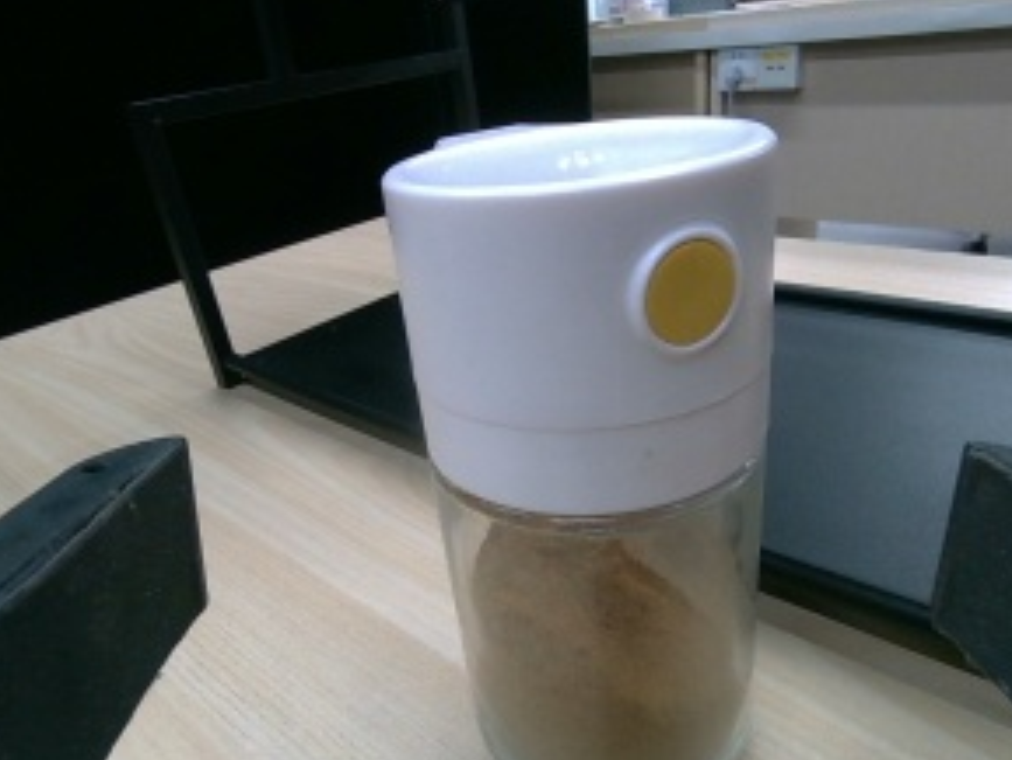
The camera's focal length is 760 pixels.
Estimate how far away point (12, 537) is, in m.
0.068
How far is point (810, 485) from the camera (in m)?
0.257
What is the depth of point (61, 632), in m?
0.067
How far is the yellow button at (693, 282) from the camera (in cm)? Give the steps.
True span ≈ 1.4 cm
Endpoints: (673, 344), (706, 244)
Span in the image = √((706 - 673)² + (344 - 244)²) = 105 px
Distance = focal length × true span / span in the image = 760 × 1.4 / 105 = 10.1 cm
